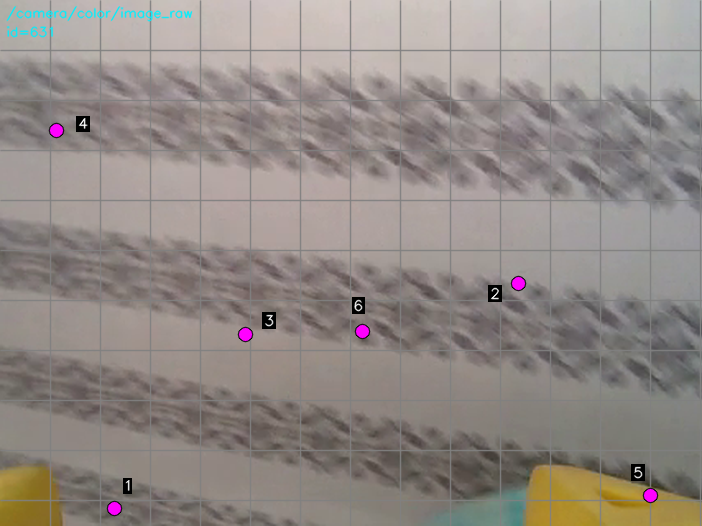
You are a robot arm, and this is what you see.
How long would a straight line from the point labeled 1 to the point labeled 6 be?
about 35.2cm
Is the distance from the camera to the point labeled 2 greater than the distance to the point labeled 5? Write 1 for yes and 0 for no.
1
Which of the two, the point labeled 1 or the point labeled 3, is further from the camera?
the point labeled 1
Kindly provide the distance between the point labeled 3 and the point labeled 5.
about 46.2cm
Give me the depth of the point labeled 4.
about 49.0cm
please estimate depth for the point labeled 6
about 50.3cm
